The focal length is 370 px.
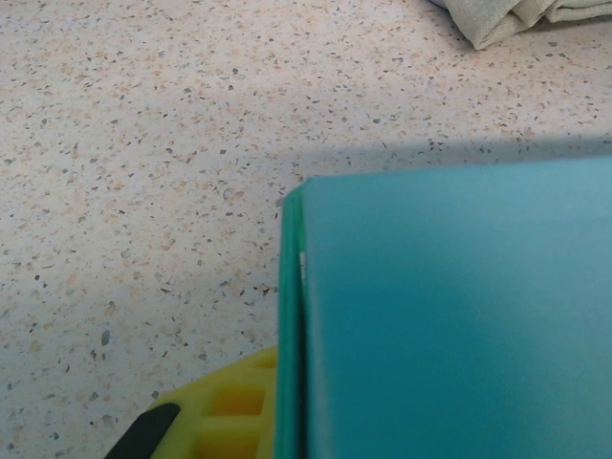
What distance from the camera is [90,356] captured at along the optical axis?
13.5 cm

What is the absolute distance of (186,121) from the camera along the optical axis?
0.182m

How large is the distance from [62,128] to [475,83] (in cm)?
20.8

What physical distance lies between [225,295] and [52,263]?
0.075 meters

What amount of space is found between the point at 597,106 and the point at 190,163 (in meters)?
0.196

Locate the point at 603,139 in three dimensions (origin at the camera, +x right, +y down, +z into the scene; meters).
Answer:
(0.137, -0.041, 0.169)

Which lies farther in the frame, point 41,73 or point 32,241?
point 41,73

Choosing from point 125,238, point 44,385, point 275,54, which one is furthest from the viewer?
point 275,54

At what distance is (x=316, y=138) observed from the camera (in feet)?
0.574

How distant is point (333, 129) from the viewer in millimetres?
177

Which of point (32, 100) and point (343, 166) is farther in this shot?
point (32, 100)

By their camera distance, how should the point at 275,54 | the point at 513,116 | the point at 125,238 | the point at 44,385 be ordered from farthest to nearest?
1. the point at 275,54
2. the point at 513,116
3. the point at 125,238
4. the point at 44,385

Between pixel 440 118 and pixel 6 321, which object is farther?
pixel 440 118

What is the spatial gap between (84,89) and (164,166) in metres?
0.072

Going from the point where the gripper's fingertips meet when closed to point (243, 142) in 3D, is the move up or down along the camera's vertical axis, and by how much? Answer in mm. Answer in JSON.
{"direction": "up", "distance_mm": 75}

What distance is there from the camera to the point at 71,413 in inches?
5.00

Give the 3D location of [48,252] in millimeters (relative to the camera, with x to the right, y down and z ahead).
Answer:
(-108, 10, 154)

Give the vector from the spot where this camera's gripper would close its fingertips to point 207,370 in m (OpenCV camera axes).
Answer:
(-0.036, 0.016, 0.039)

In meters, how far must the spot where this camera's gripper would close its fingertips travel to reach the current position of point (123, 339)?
0.082

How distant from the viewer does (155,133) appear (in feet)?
0.590

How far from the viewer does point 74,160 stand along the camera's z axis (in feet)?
0.572

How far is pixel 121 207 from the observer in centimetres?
16.2

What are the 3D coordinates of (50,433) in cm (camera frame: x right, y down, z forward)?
(-8.6, 6.9, 12.4)

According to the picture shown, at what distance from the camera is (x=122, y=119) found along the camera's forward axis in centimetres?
18.4

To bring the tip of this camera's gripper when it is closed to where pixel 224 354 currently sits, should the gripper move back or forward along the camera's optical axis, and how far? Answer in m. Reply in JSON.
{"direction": "forward", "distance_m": 0.041}

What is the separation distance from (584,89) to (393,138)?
101 millimetres

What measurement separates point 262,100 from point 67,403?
5.94 inches
